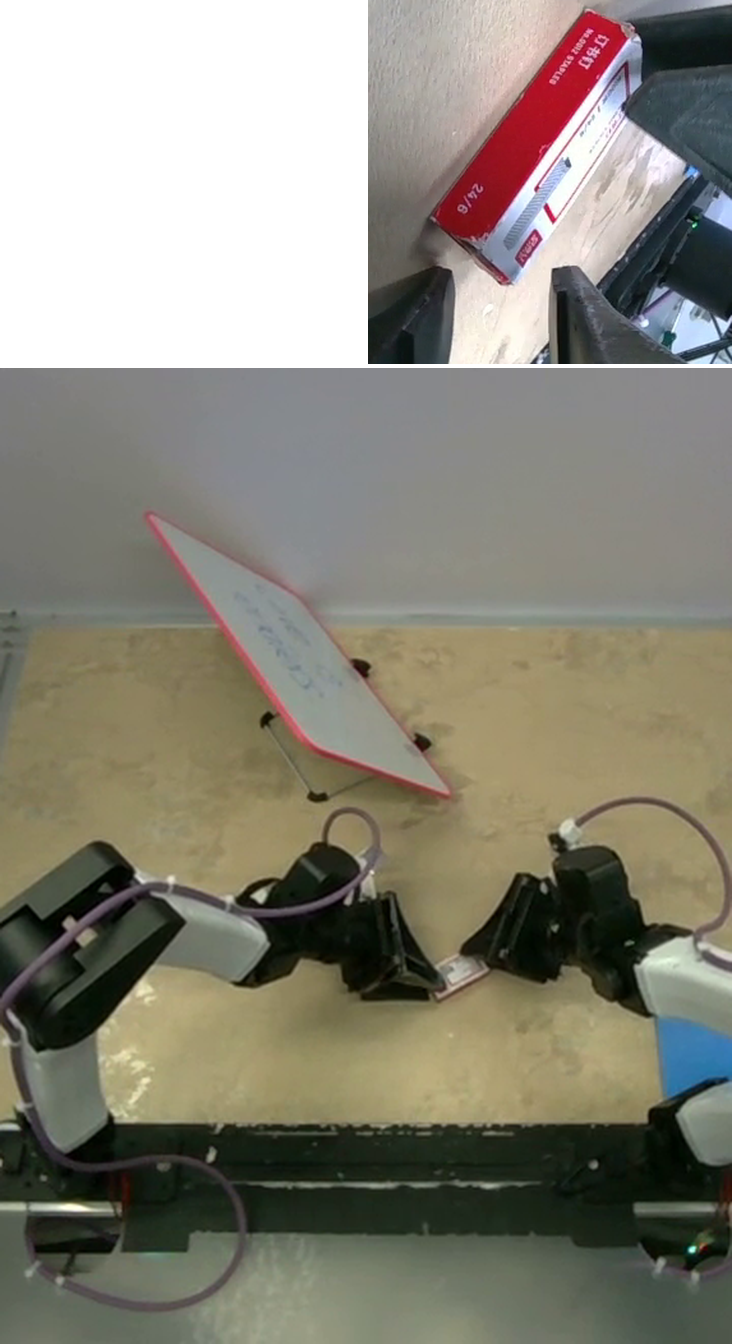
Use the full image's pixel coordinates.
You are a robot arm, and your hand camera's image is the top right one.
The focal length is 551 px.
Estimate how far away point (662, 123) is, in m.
0.13
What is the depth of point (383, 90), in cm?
9.7
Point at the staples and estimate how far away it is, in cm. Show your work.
Position in the image: (540, 172)
Endpoints: (470, 254), (634, 34)
Size in the image = √((634 − 470)² + (254 − 34)²) = 274 px
Actual size ≈ 7.0 cm
Distance from the camera = focal length × actual size / size in the image = 551 × 7.0 / 274 = 14.1 cm
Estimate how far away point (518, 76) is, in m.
0.13
